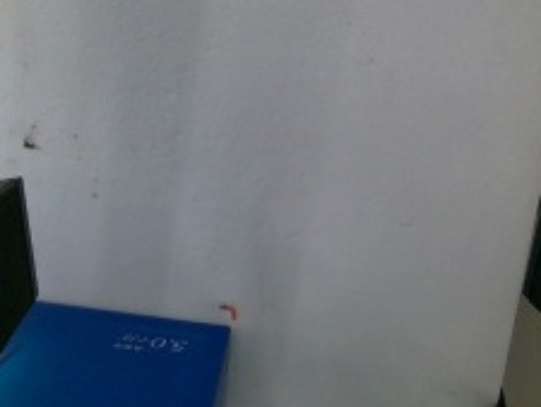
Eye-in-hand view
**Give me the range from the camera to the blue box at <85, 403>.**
206 millimeters from the camera.

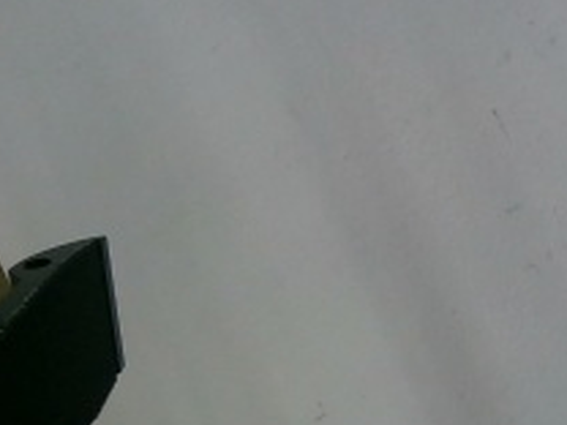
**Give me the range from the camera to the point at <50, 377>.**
81 millimeters from the camera.

